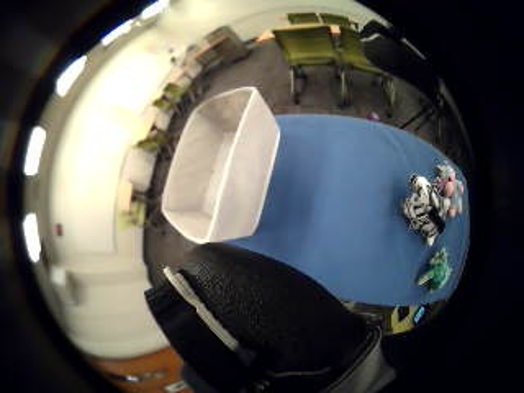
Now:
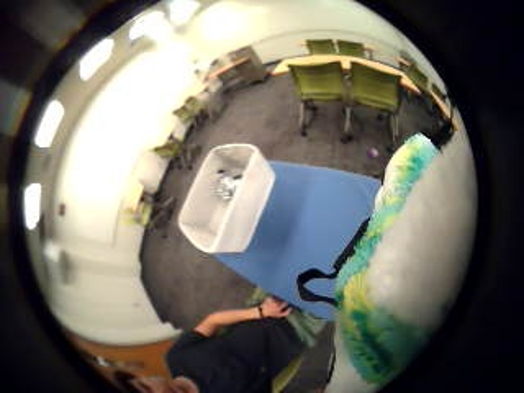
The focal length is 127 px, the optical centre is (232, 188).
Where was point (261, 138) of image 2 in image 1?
hidden
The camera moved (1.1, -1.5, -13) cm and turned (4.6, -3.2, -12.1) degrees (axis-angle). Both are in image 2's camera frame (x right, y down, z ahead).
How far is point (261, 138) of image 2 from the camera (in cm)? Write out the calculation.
Same point in image 1: hidden, so can't triangulate
Estimated depth: about 163.9 cm
